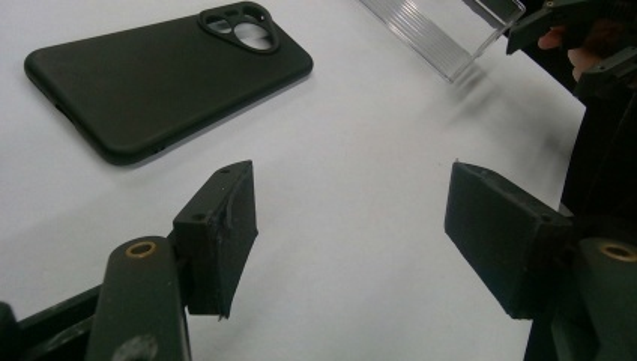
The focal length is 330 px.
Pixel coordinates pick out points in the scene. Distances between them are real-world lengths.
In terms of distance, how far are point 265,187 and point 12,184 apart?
0.367 feet

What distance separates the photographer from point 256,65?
223 millimetres

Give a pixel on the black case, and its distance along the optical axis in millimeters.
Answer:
(164, 80), 186 millimeters

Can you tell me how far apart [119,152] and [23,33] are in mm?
94

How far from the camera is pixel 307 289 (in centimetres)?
16.8

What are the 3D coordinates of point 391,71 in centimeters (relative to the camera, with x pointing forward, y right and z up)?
(31.0, 6.9, 10.4)

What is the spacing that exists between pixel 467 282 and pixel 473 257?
0.142 metres

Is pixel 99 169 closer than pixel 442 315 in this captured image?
Yes

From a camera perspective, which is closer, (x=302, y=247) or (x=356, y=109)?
(x=302, y=247)

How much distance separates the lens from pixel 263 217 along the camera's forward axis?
17.9 centimetres

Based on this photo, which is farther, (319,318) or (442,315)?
(442,315)

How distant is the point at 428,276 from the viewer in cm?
20.5

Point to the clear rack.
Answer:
(451, 35)

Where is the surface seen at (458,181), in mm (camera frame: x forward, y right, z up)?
(101, 44, 0)

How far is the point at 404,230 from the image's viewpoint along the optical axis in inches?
8.50

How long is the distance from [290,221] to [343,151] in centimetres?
7.1

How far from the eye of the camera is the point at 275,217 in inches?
7.16

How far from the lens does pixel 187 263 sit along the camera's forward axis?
0.070 metres

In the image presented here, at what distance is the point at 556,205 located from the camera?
12.29 inches
